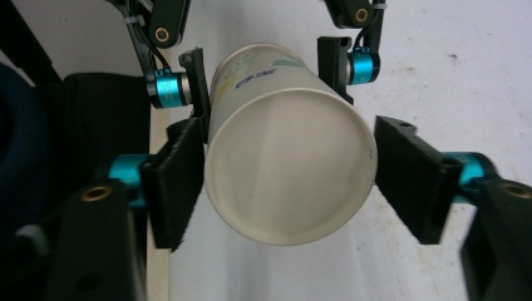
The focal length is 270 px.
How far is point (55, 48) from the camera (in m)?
0.969
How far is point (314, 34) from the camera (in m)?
0.251
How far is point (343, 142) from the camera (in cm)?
8.1
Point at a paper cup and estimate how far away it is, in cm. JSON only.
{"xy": [290, 163], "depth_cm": 8.3}
